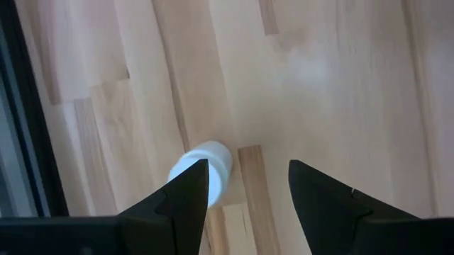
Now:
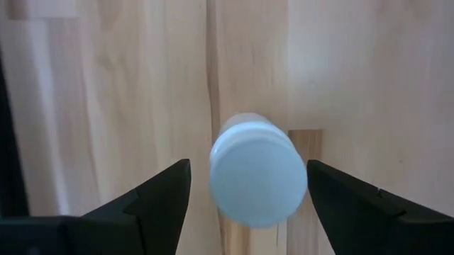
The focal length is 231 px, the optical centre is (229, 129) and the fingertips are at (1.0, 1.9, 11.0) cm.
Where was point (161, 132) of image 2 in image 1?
[152, 163]
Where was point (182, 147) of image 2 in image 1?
[167, 171]
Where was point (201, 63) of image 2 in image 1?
[171, 113]
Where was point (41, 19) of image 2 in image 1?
[69, 102]
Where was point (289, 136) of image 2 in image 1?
[239, 153]
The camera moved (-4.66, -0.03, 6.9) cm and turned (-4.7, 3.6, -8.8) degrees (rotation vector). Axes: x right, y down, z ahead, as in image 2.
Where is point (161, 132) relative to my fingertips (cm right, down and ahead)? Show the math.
Same point in image 1: (152, 163)
Lens distortion: small
Without the rotation = (152, 163) rotated by (4.7, -3.6, 8.8) degrees = (133, 131)
Disparity in x = 133 - 161 = -28 px
Pixels from centre = 133 - 229 = -96 px
Depth = (focal length * move right - pixels from centre * move ahead) / disparity = (231 * (-4.66) - (-96) * 6.9) / (-28) = (-1076.46 - (-662.4)) / (-28) = -414.06 / (-28) = 14.8 cm
Right of the camera = (x - centre x) * depth / focal length = (161 - 229) * 14.8 / 231 = -4.4 cm
Down from the camera = (y - centre y) * depth / focal length = (132 - 129) * 14.8 / 231 = 0.2 cm
Offset = (right, down, depth) - fingertips = (-4.4, 0.2, 14.8) - (1.0, 1.9, 11.0) = (-5.4, -1.7, 3.8) cm
Between the fingers? no
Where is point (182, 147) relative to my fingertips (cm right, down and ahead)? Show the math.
Same point in image 1: (167, 171)
Lens distortion: small
Without the rotation = (167, 171) rotated by (4.7, -3.6, 8.8) degrees = (148, 141)
Disparity in x = 148 - 182 = -34 px
Pixels from centre = 148 - 229 = -81 px
Depth = (focal length * move right - pixels from centre * move ahead) / disparity = (231 * (-4.66) - (-81) * 6.9) / (-34) = (-1076.46 - (-558.9)) / (-34) = -517.56 / (-34) = 15.2 cm
Right of the camera = (x - centre x) * depth / focal length = (182 - 229) * 15.2 / 231 = -3.1 cm
Down from the camera = (y - centre y) * depth / focal length = (147 - 129) * 15.2 / 231 = 1.2 cm
Offset = (right, down, depth) - fingertips = (-3.1, 1.2, 15.2) - (1.0, 1.9, 11.0) = (-4.1, -0.7, 4.2) cm
Between the fingers? no
